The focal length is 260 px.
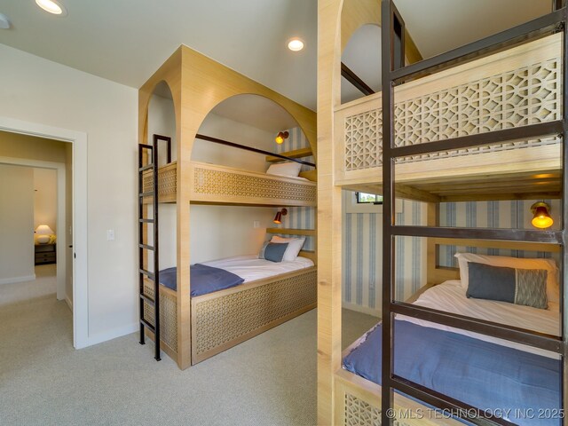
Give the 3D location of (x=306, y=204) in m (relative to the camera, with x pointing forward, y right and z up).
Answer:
(3.55, 0.31, 0.12)

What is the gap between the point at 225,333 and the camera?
260cm

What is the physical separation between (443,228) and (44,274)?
25.1ft

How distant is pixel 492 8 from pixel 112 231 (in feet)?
12.9

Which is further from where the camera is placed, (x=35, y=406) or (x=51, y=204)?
(x=51, y=204)

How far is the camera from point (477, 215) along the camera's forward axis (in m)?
2.74

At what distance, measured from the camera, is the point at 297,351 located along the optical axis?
101 inches

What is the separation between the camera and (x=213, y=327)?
8.16 feet

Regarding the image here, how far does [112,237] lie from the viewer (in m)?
2.87

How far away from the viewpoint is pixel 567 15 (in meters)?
0.70

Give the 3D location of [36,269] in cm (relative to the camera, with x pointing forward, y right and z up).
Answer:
(614, -593, -135)

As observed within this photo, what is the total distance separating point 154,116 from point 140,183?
973 mm

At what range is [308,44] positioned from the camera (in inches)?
86.8

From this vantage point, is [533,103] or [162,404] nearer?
[533,103]

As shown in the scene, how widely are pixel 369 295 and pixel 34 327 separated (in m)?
4.21

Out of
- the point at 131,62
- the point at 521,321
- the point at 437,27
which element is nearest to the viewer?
the point at 521,321

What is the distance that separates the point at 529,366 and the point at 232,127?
162 inches

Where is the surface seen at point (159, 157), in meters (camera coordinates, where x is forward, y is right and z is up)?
(3.29, -1.60, 0.71)

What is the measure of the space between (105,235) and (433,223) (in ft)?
12.0

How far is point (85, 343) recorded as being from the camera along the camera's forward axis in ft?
8.64

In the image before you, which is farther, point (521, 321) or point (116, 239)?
point (116, 239)

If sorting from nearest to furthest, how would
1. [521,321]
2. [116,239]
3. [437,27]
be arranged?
[521,321] → [437,27] → [116,239]

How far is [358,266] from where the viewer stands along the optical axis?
370cm
